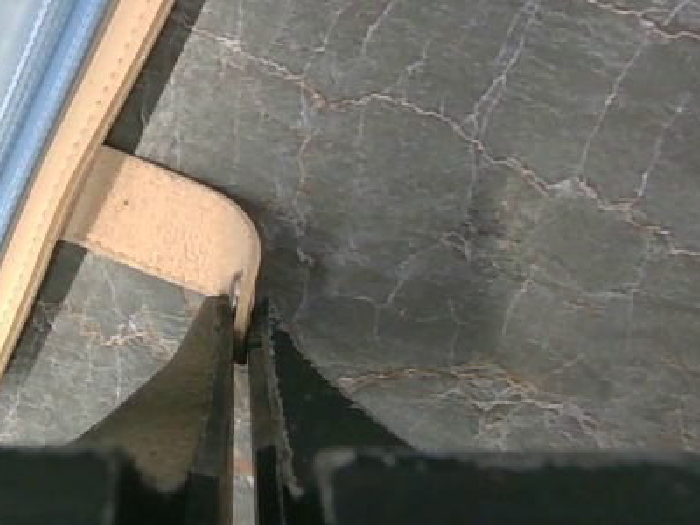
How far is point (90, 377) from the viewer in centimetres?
15.9

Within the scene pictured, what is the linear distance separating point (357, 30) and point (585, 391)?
81 millimetres

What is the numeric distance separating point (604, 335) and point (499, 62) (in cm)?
5.5

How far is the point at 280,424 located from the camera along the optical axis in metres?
0.086

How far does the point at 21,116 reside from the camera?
0.449ft

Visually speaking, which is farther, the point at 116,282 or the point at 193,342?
the point at 116,282

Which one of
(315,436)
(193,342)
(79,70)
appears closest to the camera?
(315,436)

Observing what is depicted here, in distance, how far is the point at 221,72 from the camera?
0.471 ft

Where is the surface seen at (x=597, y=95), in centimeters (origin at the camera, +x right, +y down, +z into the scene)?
(4.4, -3.0, 14.0)

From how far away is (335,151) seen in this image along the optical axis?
0.477 feet

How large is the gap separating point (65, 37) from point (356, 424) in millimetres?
93

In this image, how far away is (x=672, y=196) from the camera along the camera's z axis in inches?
5.63

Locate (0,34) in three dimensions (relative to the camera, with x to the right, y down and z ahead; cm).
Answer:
(-6.5, -4.3, 13.2)

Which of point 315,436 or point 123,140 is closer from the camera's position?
point 315,436

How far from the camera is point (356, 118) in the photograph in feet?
0.472

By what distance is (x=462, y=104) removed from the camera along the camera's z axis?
5.59 inches

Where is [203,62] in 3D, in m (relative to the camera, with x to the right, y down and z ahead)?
(-0.029, -0.039, 0.143)

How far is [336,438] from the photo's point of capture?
8.3 centimetres

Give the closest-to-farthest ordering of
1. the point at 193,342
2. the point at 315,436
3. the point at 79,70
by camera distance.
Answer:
the point at 315,436
the point at 193,342
the point at 79,70

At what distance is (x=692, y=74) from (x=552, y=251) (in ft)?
0.127

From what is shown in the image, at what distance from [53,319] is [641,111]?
123mm

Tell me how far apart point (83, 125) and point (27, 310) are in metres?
0.042
